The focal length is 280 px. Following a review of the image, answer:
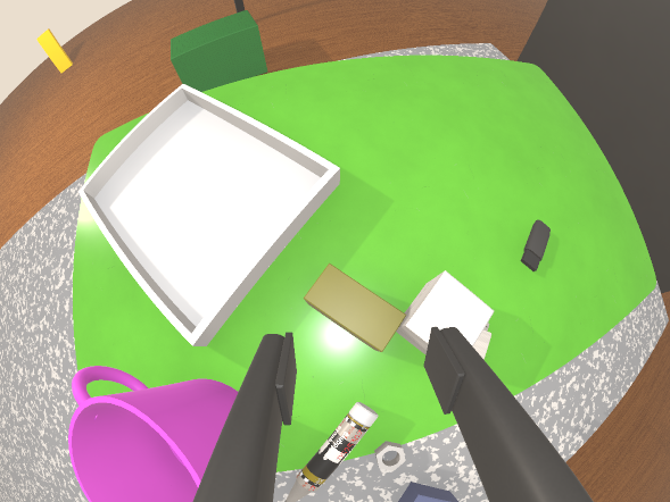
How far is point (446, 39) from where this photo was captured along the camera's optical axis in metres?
1.300

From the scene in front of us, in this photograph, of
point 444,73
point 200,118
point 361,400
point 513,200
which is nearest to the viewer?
point 361,400

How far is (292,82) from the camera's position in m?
0.277

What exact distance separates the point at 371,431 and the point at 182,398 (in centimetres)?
12.9

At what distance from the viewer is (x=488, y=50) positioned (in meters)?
0.315

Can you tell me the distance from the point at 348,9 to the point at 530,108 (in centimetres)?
182.3

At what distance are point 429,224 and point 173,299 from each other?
216 mm

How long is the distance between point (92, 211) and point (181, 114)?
0.145m

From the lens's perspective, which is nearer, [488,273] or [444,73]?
[488,273]

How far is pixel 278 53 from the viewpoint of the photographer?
1221mm

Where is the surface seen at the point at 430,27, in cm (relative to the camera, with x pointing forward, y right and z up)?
(134.2, 60.1, 142.7)

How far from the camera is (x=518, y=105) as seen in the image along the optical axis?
274 mm

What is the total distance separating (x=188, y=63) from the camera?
91.9 cm

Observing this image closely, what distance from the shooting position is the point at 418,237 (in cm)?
21.8

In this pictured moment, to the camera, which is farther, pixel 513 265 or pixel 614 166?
pixel 614 166

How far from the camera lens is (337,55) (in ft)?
3.961

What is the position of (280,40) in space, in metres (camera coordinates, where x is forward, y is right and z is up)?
(1.269, -0.315, 1.186)
